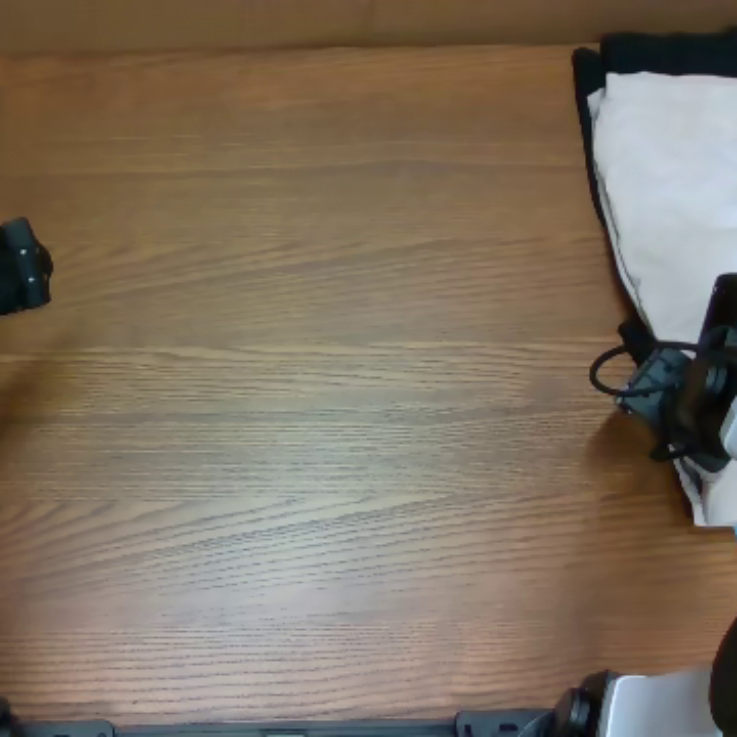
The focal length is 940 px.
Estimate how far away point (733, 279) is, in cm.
72.3
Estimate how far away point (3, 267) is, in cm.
68.5
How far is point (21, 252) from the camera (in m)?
0.702
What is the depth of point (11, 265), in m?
0.706
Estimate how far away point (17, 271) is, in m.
0.705
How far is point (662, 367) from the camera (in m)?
0.822
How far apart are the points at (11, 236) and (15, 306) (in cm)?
5.8
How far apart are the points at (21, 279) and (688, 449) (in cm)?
58.1
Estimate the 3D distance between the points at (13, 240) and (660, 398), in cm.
56.4
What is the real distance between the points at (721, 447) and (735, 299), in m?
0.153
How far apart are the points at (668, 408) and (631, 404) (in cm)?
4.3
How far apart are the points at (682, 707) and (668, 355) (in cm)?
34.7
